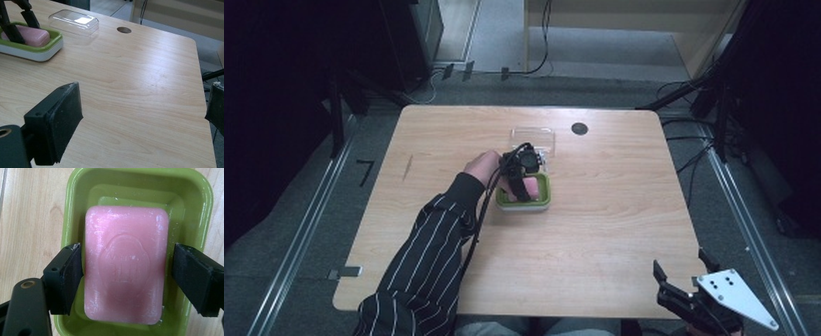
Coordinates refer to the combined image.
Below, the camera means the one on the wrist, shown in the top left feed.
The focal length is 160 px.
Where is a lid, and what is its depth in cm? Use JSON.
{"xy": [73, 21], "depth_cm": 44.9}
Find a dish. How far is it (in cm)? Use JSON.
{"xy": [27, 49], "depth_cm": 31.1}
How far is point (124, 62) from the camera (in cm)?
38.6
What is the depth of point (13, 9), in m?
0.49
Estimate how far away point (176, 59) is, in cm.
43.9
